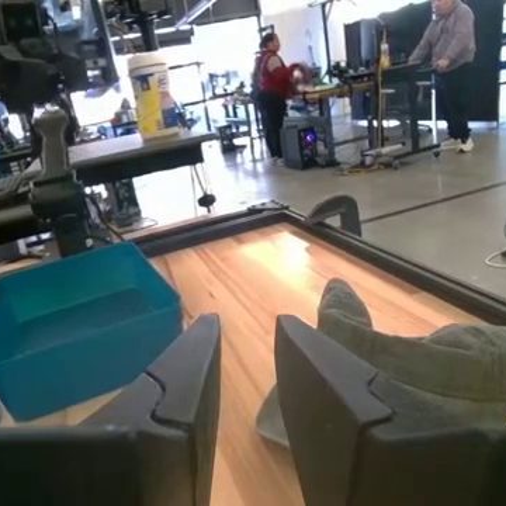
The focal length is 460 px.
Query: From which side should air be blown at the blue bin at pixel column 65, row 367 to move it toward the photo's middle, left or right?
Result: left
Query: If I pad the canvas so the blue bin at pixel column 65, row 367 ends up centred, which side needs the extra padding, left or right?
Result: left
